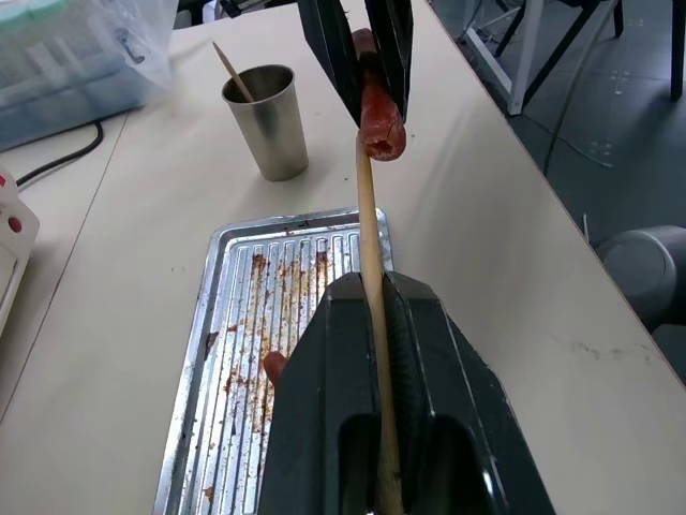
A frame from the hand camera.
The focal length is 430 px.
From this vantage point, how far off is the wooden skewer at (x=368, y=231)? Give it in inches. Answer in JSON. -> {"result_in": 4.3}
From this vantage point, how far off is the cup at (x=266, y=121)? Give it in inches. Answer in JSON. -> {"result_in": 13.3}
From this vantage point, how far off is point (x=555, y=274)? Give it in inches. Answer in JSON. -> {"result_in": 10.8}
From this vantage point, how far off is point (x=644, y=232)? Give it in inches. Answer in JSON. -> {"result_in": 15.6}
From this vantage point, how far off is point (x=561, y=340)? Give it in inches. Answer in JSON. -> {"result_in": 9.5}
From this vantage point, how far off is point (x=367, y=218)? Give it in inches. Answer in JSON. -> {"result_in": 4.6}
